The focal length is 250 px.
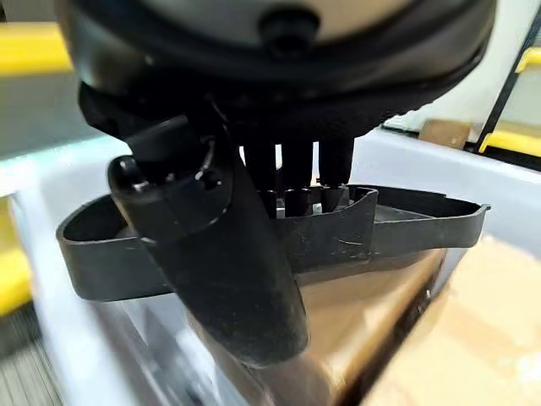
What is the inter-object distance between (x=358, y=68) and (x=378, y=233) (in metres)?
0.087

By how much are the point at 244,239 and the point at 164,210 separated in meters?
0.021

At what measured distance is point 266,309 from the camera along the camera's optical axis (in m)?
0.077

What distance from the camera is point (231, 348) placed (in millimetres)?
81

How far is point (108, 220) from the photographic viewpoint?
15.3 centimetres

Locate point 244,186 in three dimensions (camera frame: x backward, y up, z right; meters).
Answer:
(-0.067, 0.006, -0.006)

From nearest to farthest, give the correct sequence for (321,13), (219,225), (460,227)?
(321,13)
(219,225)
(460,227)

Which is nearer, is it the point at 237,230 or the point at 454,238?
the point at 237,230

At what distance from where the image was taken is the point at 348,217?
0.319 feet

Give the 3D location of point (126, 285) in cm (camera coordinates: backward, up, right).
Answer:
(-10.6, -3.1, -5.9)

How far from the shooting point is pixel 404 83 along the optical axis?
0.174 ft

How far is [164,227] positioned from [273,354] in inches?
2.26

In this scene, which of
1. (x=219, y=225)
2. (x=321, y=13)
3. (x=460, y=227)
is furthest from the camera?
(x=460, y=227)

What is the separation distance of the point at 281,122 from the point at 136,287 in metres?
0.089

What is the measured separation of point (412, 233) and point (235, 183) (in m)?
0.104

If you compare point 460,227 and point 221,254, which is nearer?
point 221,254

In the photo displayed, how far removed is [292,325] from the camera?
3.35 inches

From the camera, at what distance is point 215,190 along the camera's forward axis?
60 millimetres

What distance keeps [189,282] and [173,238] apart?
0.044 ft

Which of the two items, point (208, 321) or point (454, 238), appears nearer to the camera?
point (208, 321)

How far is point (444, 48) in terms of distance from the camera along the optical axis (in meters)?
0.047

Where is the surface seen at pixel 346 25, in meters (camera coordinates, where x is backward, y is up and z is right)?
(-0.042, 0.030, 0.013)

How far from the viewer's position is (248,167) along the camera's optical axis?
0.394 ft
